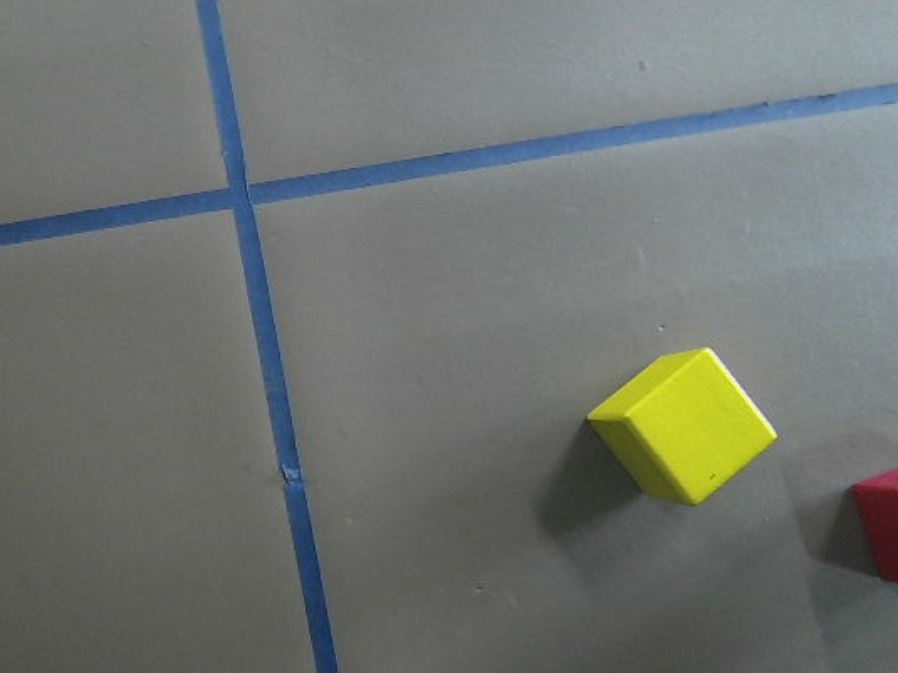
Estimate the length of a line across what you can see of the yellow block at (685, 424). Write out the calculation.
Real size ≈ 6.2 cm
Edges: (627, 471), (737, 383)
Size in the image = √((737 − 627)² + (471 − 383)²) = 141 px
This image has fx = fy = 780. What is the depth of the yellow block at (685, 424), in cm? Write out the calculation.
Distance from the camera = focal length × real size ÷ size in the image = 780 × 6.2 ÷ 141 = 34.3 cm
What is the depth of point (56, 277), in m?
0.356
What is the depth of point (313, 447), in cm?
36.3
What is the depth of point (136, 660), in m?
0.352
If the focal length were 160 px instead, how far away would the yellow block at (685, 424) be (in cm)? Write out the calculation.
Distance from the camera = focal length × real size ÷ size in the image = 160 × 6.2 ÷ 141 = 7.0 cm
